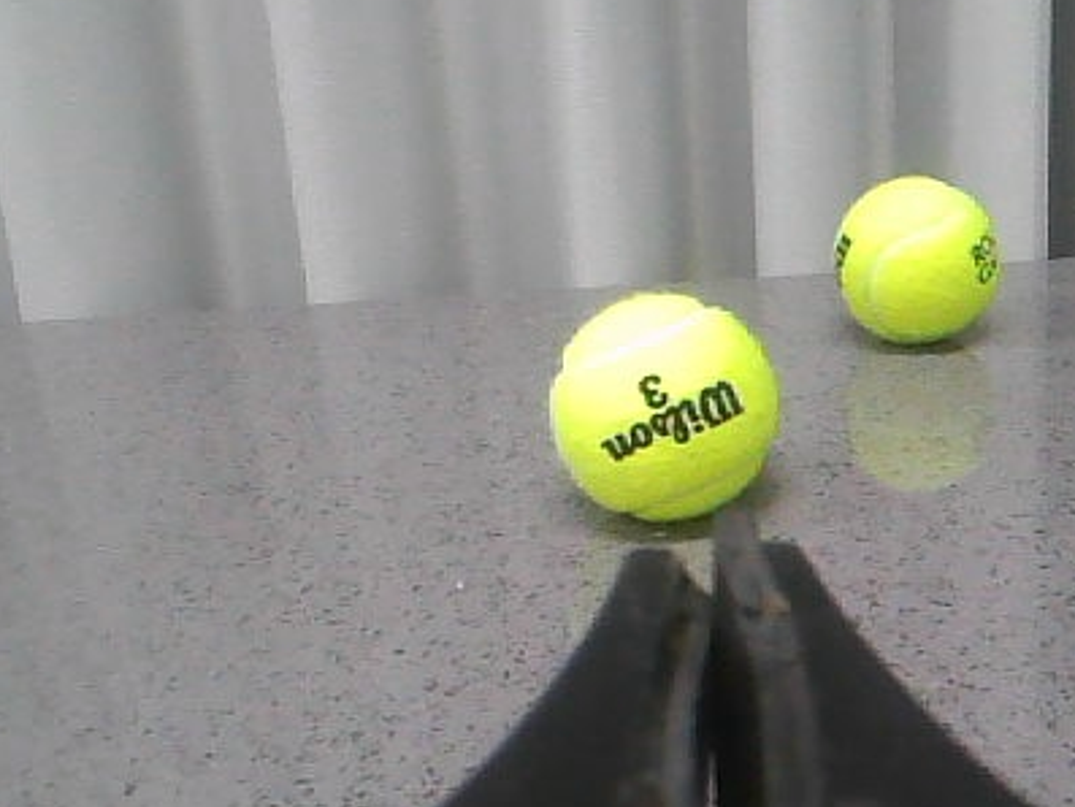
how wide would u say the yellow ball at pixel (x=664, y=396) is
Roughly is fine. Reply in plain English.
Best guess: 6cm.
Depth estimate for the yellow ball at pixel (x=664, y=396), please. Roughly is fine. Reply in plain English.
The depth is 37cm.
